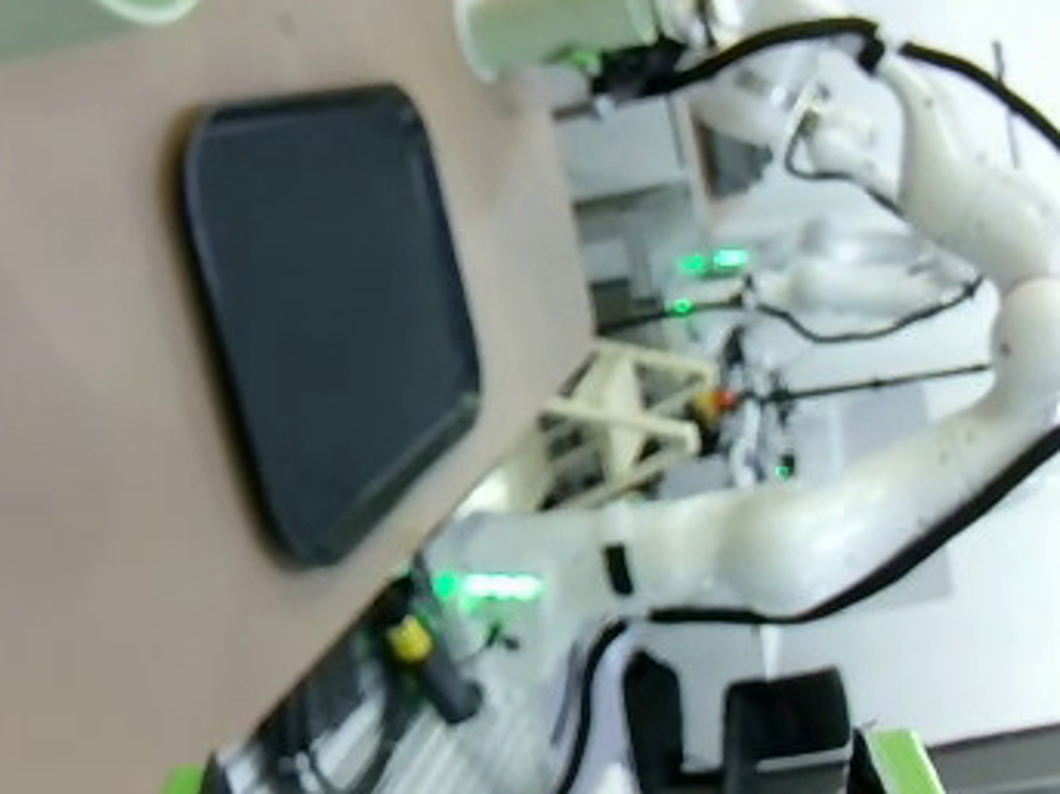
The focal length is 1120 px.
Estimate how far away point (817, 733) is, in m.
3.60
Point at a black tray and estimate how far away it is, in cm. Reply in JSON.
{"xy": [332, 310], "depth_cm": 70.0}
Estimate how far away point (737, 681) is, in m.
3.38
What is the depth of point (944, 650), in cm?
389.0
